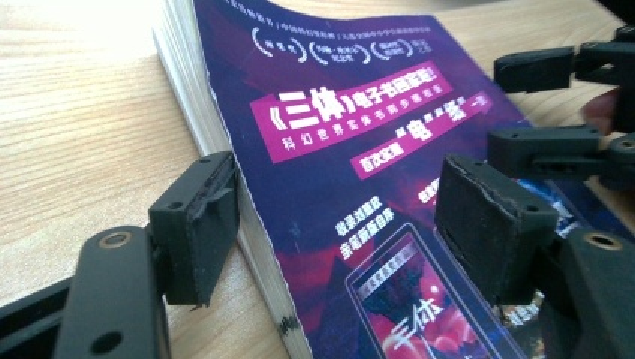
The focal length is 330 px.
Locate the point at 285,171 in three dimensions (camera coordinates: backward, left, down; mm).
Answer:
(-113, 11, -3)

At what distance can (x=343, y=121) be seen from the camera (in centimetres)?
14.1

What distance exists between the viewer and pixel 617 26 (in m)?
0.356

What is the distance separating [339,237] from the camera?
112mm

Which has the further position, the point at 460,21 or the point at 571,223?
the point at 460,21

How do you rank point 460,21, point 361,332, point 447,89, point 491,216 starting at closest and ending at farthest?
point 491,216 → point 361,332 → point 447,89 → point 460,21

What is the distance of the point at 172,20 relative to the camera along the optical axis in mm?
119

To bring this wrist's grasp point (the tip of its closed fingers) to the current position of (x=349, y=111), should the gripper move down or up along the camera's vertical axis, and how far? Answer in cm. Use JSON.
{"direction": "up", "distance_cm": 2.6}

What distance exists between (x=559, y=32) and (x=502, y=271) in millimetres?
333

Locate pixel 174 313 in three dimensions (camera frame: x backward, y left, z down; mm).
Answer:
(-97, 43, 40)

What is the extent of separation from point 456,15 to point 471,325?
0.770 ft

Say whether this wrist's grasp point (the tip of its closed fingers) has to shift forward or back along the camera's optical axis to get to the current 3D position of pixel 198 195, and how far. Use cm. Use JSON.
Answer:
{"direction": "back", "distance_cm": 3.4}

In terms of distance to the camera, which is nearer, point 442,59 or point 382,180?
point 382,180

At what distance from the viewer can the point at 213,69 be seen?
0.114 m

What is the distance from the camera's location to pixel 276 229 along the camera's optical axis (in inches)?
3.97

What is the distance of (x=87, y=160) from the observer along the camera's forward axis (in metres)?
0.111

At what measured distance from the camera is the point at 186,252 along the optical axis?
0.069 metres

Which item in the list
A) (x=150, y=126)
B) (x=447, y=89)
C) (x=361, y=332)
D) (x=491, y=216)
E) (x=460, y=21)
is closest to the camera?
(x=491, y=216)

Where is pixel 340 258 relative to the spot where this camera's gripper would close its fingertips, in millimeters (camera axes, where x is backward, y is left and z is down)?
(-1, -3, 31)

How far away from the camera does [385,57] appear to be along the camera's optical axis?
179 mm

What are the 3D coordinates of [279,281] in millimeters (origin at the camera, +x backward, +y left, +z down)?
(-97, 11, 31)

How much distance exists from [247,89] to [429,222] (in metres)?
0.088

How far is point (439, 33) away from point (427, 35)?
0.013 meters

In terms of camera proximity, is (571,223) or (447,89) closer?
(571,223)

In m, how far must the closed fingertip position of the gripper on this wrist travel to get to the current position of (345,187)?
0.019

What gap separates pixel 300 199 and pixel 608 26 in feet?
1.420

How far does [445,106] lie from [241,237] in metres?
0.128
